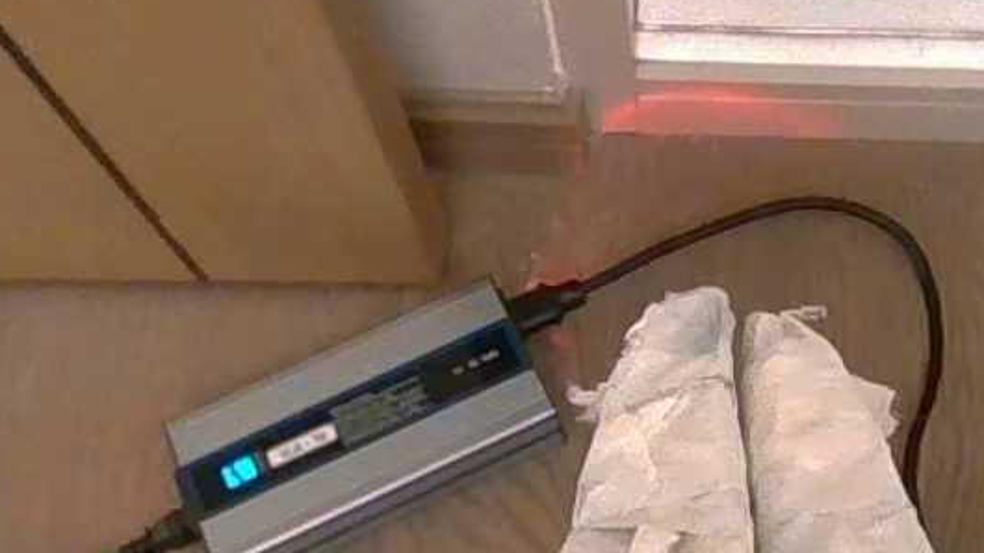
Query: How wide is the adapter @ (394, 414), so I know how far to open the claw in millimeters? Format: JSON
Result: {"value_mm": 111}
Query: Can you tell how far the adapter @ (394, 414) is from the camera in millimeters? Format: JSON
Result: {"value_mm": 751}
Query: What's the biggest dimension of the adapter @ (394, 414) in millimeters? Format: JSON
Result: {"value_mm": 225}
